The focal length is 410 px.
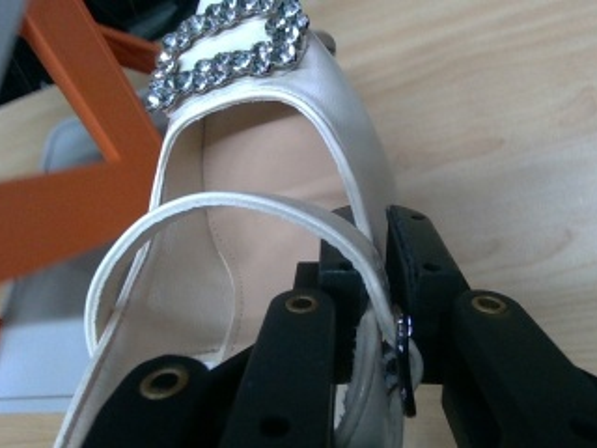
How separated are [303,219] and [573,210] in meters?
0.167

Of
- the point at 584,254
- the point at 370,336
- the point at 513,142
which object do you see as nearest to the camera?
the point at 370,336

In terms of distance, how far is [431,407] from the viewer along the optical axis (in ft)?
0.621

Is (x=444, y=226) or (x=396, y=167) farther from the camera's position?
(x=396, y=167)

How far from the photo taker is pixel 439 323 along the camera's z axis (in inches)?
2.98

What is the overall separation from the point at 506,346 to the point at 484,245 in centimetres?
16.0

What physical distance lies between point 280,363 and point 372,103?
23.3 cm

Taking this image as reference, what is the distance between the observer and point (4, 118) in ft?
1.651

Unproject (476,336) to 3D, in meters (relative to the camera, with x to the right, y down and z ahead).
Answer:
(0.028, 0.018, 0.062)

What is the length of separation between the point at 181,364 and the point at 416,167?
20.1 cm

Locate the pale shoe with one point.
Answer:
(254, 232)

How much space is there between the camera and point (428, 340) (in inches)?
3.00

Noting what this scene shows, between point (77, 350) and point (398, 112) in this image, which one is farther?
point (77, 350)

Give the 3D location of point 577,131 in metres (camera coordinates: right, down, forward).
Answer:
(0.145, -0.048, 0.199)

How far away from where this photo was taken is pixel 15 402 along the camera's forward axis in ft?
1.063

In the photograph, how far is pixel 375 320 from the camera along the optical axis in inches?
3.30

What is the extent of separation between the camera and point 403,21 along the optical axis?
0.900 feet

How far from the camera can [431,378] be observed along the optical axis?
0.253ft
